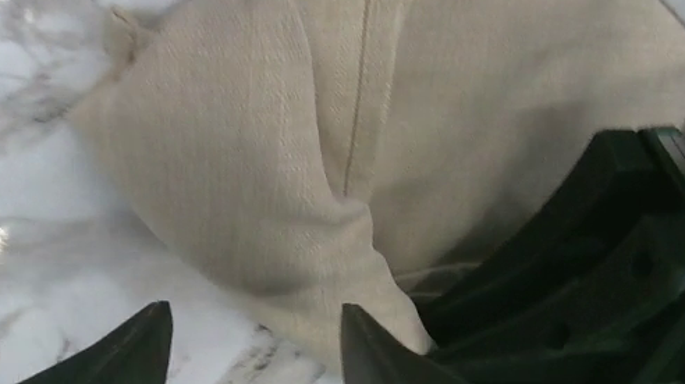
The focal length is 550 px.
So if I just push forward from here, do I pass within 1 centimetre of the napkin at column 274, row 144? Yes or no?
Answer:
No.
Robot, how far forward along the gripper's axis is the napkin at column 274, row 144 from your fingertips? (Unit: centimeters)
Answer:
3.7 centimetres.
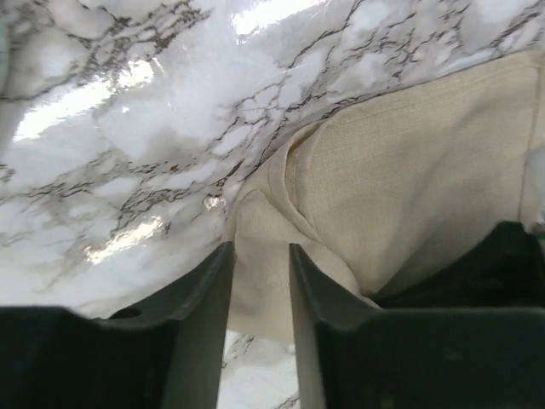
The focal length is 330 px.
Robot, how far forward along the gripper's axis is the napkin at column 401, row 171 from your fingertips? (Unit: centimeters)
Answer:
7.1 centimetres.
